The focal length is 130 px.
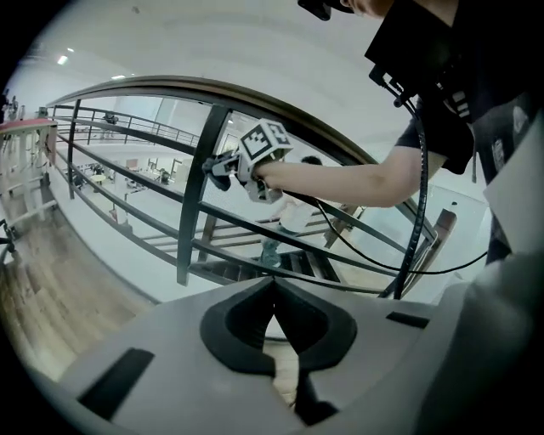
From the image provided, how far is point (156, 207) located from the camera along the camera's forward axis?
189.9 centimetres

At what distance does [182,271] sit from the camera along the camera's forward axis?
509 millimetres

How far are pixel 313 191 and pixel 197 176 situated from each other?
33.5 centimetres

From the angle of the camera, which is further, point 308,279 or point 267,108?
point 308,279

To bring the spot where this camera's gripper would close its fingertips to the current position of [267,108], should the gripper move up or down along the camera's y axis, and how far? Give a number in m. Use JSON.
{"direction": "up", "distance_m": 0.348}

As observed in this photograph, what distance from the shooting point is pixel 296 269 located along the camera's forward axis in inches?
70.22

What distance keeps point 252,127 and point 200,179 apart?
0.813 ft

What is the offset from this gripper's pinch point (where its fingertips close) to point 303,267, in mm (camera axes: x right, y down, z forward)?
(471, 743, 1800)

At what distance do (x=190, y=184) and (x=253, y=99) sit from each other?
0.309 metres

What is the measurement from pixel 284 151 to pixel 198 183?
283 mm

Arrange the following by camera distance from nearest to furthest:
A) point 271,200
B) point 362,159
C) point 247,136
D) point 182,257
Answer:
point 247,136 < point 271,200 < point 362,159 < point 182,257

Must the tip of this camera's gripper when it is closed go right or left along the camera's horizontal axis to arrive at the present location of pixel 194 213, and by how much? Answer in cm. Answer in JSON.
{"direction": "left", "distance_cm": 27.5}

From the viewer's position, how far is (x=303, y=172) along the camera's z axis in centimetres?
22.2

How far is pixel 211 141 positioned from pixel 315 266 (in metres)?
1.944

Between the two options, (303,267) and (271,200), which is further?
(303,267)

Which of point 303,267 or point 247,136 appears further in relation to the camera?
point 303,267

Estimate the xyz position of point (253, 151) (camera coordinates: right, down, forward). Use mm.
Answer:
(-34, -116, 213)

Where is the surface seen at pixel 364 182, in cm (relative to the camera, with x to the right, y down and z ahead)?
(15.5, -5.8, 18.6)

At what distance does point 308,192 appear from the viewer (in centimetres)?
23.0

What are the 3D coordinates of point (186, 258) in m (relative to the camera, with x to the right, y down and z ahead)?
(-0.370, 0.182, 0.478)

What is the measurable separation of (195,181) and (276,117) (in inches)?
11.90

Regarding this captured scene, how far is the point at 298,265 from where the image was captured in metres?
1.908

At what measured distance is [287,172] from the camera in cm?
22.9

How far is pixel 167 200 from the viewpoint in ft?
6.126

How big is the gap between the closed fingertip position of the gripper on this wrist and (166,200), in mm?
2585

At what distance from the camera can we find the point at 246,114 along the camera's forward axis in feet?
0.972

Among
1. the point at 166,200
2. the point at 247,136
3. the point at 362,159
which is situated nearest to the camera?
the point at 247,136
